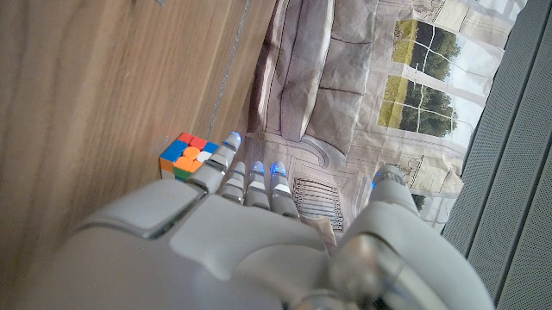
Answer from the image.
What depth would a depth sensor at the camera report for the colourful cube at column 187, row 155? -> approximately 0.245 m
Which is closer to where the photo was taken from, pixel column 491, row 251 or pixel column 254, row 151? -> pixel column 254, row 151
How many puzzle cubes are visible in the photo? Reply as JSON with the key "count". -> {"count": 1}
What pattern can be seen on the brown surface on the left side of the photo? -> Wood grain
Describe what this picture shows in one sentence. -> A grey robotic hand reaches over a wooden surface near a multicoloured puzzle cube and a crumpled printed bag or sheet.
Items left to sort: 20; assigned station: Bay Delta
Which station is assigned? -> Bay Delta
